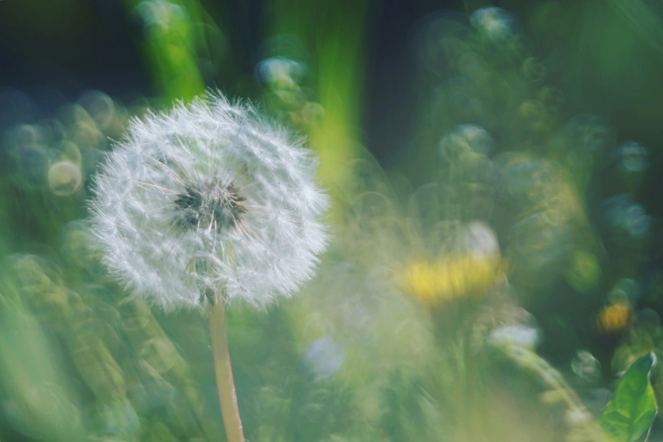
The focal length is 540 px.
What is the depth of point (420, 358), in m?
0.115
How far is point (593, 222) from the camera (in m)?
0.135
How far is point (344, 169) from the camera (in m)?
0.129
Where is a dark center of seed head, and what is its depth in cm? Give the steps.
Position in the image: (210, 207)
Opposite edges: (176, 209), (244, 204)
Size in the image = sqrt((244 - 176)^2 + (209 - 204)^2) = 68 px
Real size ≈ 1.3 cm
Depth = focal length * real size / size in the image = 540 * 1.3 / 68 = 10.3 cm
